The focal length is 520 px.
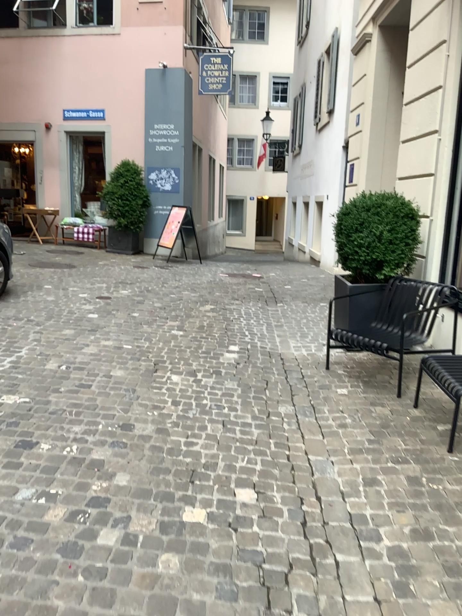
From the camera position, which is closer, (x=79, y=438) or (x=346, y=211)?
(x=79, y=438)

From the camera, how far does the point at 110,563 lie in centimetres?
197

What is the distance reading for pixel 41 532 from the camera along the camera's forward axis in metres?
2.10

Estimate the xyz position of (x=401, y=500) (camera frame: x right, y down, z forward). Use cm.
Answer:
(83, 97, 250)

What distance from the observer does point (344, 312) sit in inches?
179

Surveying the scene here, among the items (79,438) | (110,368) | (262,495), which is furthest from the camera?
(110,368)

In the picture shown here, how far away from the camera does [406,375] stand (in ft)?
13.2

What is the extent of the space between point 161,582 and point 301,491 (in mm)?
908

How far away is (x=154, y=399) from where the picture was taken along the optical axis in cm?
344

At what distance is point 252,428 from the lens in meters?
3.19

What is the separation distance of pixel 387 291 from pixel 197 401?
211 centimetres

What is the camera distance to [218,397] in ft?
11.8

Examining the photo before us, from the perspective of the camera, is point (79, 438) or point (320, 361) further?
point (320, 361)

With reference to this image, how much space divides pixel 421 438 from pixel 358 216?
2114 mm

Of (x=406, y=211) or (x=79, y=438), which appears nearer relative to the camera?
(x=79, y=438)

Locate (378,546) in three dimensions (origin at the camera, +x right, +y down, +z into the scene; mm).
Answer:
(629, 1044, 2197)

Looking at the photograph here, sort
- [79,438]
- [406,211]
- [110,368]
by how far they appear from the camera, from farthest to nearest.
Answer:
[406,211] → [110,368] → [79,438]

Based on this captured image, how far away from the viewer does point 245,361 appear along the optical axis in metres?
4.32

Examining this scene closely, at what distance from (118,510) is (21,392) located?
141 cm

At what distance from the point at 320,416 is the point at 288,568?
1.43 metres

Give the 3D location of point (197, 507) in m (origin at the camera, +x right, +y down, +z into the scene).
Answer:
(-0.15, 0.95, 2.36)

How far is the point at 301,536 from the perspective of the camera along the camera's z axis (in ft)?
7.35

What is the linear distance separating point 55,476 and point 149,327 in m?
2.54
